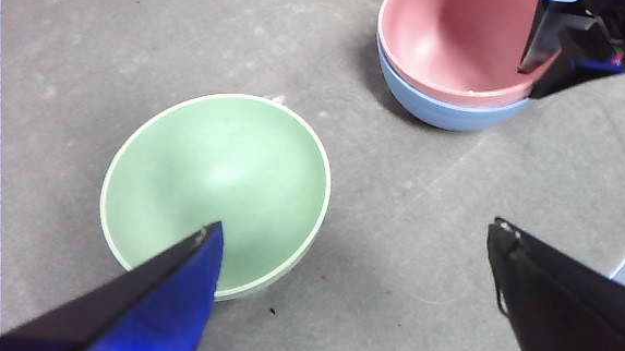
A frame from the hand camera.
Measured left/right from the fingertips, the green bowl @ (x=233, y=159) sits 4 inches left.
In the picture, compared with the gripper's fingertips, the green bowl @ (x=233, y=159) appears higher.
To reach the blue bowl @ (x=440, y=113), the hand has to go right.
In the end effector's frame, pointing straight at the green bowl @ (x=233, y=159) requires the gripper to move down.
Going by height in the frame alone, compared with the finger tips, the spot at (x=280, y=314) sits lower.
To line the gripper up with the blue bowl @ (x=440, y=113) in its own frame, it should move 3 inches right and 2 inches down.
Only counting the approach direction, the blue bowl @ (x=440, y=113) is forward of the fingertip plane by 10 inches.
